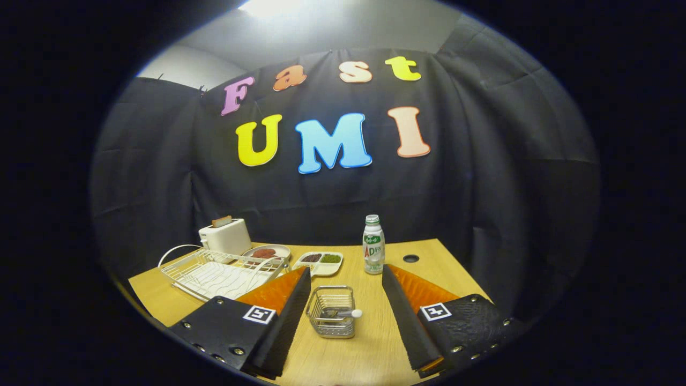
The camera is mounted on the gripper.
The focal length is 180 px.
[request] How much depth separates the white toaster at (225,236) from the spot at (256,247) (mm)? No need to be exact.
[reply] By about 106 millimeters.
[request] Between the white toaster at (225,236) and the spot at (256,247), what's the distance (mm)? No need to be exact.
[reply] Straight line: 153 millimeters.
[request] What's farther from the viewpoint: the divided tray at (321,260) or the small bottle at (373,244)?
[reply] The divided tray, by depth.
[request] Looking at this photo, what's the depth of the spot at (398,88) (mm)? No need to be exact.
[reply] About 712 millimeters.
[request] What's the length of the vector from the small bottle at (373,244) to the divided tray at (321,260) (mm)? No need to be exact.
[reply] Roughly 217 millimeters.
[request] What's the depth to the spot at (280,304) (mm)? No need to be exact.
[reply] I'd estimate 80 millimeters.
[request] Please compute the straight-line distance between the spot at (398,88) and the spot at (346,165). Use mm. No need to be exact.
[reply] I'd say 563 millimeters.
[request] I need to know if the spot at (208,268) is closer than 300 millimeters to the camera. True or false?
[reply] false
